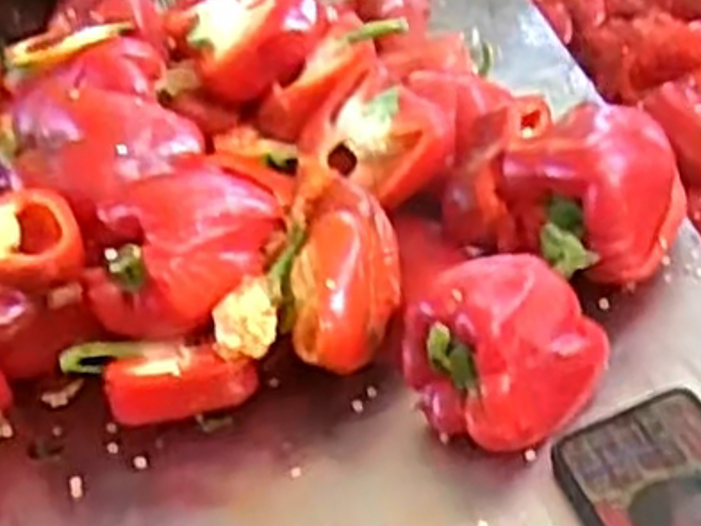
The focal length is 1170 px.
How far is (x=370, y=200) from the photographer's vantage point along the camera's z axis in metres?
0.64

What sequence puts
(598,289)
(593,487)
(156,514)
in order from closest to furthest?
(593,487)
(156,514)
(598,289)

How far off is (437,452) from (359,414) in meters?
0.05

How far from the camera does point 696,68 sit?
2.867 ft

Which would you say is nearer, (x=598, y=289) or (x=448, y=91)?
(x=598, y=289)

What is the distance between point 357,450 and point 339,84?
0.782 ft

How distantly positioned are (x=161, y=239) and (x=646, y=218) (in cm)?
25.0

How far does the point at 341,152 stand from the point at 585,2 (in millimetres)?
449

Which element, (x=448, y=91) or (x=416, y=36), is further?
(x=416, y=36)

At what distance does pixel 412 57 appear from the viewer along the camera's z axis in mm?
777

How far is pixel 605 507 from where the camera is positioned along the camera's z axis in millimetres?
508

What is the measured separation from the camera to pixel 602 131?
2.108ft

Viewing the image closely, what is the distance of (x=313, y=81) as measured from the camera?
2.412ft

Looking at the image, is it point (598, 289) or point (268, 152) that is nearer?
point (598, 289)

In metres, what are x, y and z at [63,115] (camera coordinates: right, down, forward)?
(-0.158, -0.082, 0.673)

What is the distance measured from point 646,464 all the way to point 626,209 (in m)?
0.14

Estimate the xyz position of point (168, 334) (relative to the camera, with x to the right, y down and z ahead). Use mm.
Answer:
(-91, 36, 606)

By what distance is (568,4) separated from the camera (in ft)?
3.47

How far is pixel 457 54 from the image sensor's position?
2.717ft

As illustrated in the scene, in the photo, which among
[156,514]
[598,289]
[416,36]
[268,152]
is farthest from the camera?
[416,36]

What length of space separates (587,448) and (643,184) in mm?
153

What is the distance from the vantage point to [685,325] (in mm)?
608

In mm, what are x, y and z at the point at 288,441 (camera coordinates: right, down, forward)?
(-31, 90, 595)
